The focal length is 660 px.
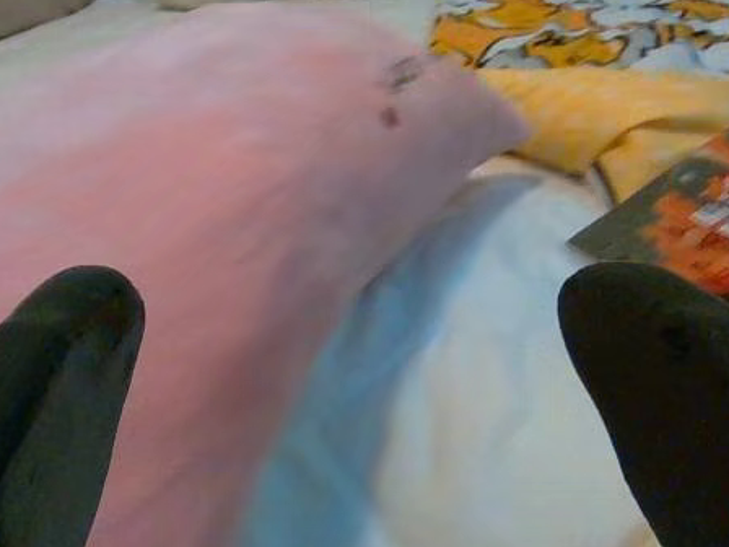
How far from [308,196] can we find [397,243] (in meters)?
0.080

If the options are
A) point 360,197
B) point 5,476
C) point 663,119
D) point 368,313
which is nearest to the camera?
point 5,476

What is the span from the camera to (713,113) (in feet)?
1.350

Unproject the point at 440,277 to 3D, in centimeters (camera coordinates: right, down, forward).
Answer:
(4.2, 0.2, 37.3)

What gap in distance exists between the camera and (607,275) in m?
0.097

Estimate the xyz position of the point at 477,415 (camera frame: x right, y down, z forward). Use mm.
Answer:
(49, 63, 299)

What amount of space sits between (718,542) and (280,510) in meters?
0.220

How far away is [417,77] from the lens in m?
0.345

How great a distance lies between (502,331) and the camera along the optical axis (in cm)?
33.9

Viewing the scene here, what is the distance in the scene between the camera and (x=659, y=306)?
0.085 metres

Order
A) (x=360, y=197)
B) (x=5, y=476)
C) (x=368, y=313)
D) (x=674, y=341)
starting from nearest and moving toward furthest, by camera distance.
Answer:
(x=5, y=476) < (x=674, y=341) < (x=360, y=197) < (x=368, y=313)

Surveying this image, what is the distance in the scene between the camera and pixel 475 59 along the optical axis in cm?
73.3

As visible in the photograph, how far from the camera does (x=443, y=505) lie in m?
0.273

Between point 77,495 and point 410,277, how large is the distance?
0.994ft

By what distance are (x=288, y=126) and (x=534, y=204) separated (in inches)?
8.94

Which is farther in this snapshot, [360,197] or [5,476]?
[360,197]

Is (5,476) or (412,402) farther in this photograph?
(412,402)

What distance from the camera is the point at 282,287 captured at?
23.1cm

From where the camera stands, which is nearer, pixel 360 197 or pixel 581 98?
pixel 360 197

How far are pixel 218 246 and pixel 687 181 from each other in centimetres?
28.8

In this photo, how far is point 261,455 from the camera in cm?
22.2

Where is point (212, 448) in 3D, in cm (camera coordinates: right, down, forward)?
(-4.7, 5.3, 19.9)
